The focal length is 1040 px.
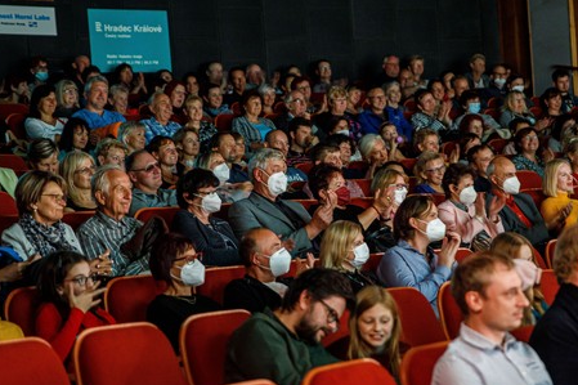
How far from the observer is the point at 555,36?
9184 mm

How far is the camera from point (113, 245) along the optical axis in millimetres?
3716

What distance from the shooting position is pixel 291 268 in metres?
3.69

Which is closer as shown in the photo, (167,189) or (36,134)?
(167,189)

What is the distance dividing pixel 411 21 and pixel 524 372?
739cm

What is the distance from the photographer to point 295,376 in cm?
244

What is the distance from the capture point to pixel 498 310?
2.21m

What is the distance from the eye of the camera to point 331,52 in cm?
902

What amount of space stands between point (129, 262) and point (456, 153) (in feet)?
9.58

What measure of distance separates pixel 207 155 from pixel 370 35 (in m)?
4.78

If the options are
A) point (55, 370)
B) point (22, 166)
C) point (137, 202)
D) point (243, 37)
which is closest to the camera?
point (55, 370)

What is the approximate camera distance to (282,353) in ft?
8.12

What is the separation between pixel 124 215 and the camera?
3849 mm

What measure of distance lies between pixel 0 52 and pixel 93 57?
2.29ft

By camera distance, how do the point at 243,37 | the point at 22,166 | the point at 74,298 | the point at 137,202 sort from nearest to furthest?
the point at 74,298 < the point at 137,202 < the point at 22,166 < the point at 243,37

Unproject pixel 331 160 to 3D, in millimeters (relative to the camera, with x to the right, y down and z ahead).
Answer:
(205, -156, 4998)

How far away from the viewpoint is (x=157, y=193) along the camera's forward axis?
4428 millimetres

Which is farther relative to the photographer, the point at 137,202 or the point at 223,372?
the point at 137,202

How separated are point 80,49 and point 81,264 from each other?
5.29 m

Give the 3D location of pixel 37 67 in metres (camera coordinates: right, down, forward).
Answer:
(-1.79, -0.89, 7.49)

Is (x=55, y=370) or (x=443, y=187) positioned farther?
(x=443, y=187)

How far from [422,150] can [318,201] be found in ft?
5.05

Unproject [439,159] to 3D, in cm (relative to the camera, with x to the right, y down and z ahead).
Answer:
(74, -16, 506)
